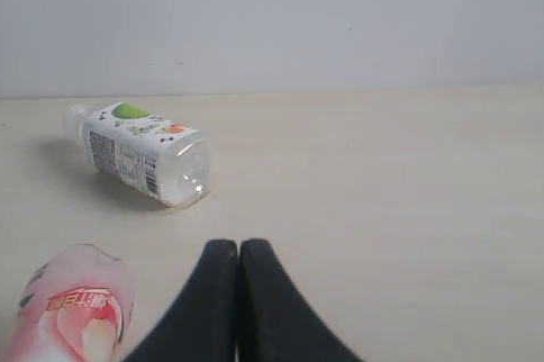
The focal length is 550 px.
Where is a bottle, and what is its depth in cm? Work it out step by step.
Position in the image: (151, 152)
Endpoints: (122, 180), (155, 115)
Span in pixels = √((155 - 122)² + (180 - 115)²) = 73 px
True span ≈ 6.6 cm
Distance from the camera = focal length × true span / span in pixels = 550 × 6.6 / 73 = 49.7 cm
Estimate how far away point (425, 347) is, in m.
0.36
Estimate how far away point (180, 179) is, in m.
0.49
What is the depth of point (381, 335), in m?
0.37
